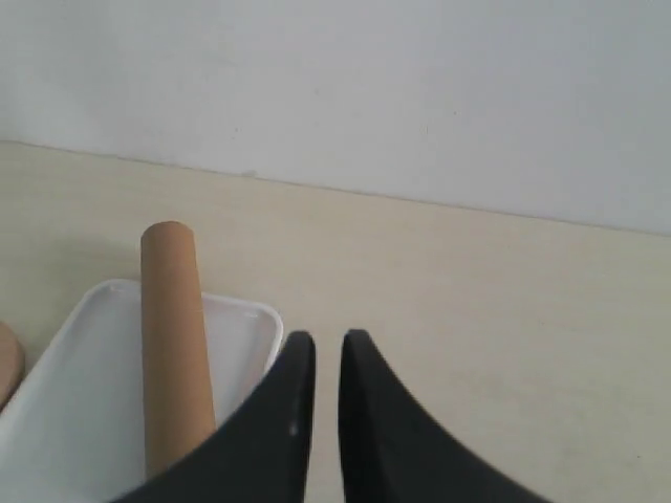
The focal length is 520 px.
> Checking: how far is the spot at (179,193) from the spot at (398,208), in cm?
Estimated: 27.6 cm.
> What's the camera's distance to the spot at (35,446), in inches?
I'd estimate 15.9 in.
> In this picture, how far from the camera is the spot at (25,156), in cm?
69.7 cm or so.
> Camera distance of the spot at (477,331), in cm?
The spot at (477,331) sits about 50.8 cm away.
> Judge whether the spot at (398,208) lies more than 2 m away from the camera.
no
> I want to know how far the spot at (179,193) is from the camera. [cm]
65.2 cm.
